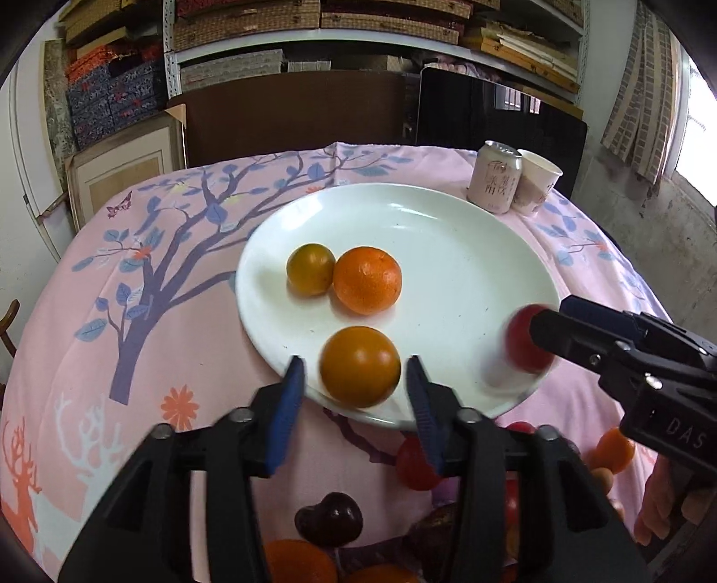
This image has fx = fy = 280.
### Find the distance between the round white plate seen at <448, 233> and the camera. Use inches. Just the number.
10.8

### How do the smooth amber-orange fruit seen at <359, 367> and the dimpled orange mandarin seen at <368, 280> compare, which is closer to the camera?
smooth amber-orange fruit

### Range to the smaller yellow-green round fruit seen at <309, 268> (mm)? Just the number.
184

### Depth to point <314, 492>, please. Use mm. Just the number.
120

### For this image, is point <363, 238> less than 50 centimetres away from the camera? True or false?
true

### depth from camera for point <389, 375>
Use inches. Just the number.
4.3

